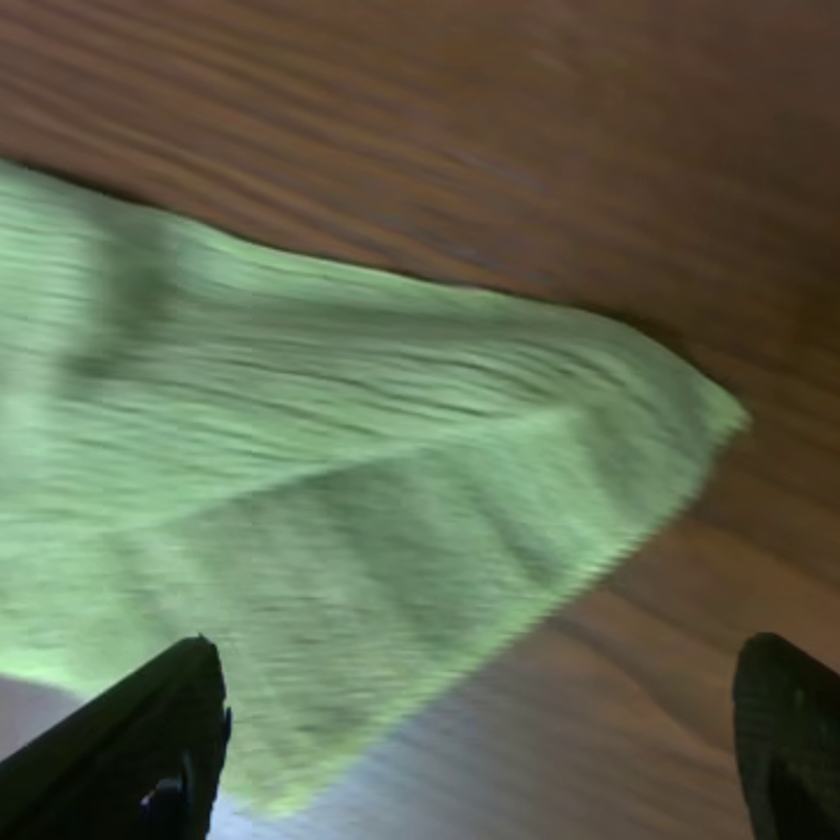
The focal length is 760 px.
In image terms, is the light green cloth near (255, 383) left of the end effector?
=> Yes.
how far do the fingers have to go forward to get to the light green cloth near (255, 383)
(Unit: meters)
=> 0.103
